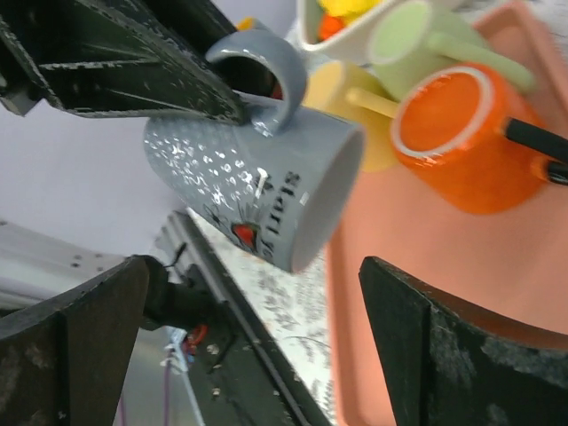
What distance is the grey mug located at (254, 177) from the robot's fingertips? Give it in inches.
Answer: 1.3
